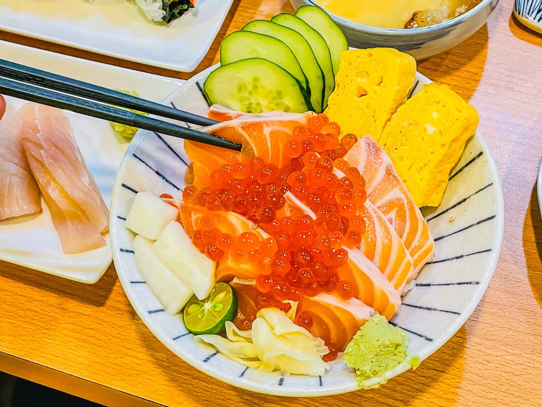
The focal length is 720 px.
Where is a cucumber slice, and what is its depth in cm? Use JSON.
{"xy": [255, 88], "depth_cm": 38.4}
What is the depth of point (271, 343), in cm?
32.0
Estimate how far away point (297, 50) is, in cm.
39.7
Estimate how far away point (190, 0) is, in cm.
51.8
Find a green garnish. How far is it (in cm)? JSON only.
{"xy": [377, 351], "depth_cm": 30.8}
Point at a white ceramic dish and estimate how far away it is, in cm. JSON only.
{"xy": [419, 306], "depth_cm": 34.1}
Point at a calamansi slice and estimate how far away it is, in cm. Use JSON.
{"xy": [211, 310], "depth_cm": 33.7}
